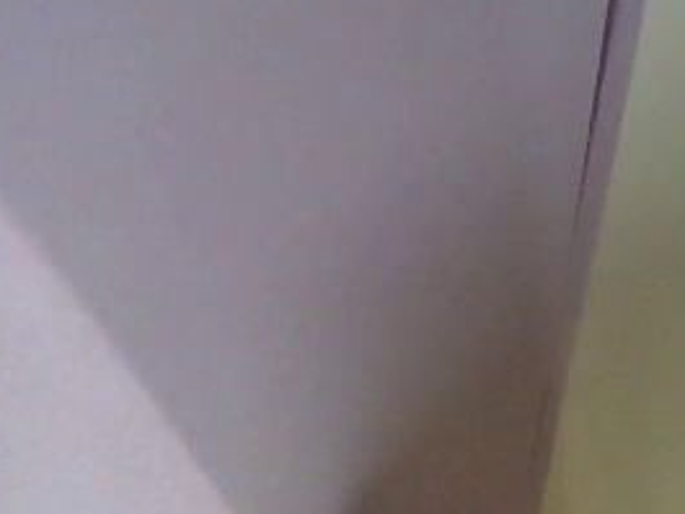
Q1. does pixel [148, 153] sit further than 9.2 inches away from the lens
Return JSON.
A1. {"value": false}

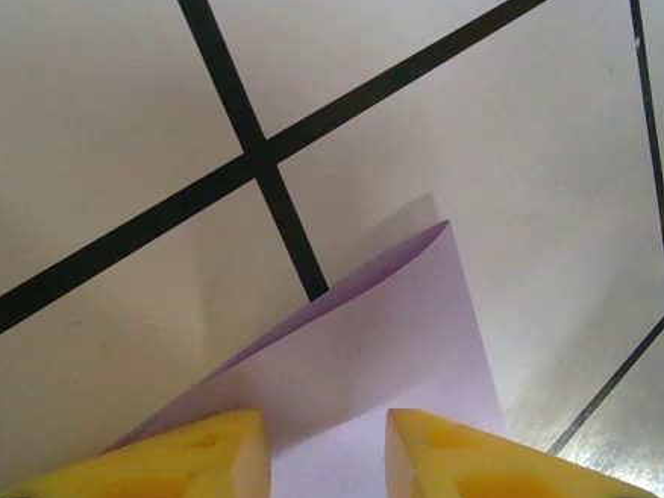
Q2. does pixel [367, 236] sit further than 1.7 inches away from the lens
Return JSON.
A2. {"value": true}

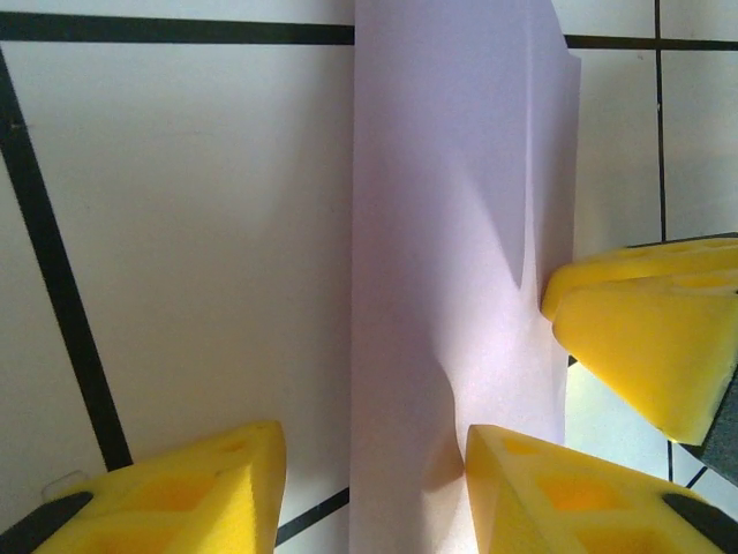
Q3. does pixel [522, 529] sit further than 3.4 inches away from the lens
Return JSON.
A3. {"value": false}

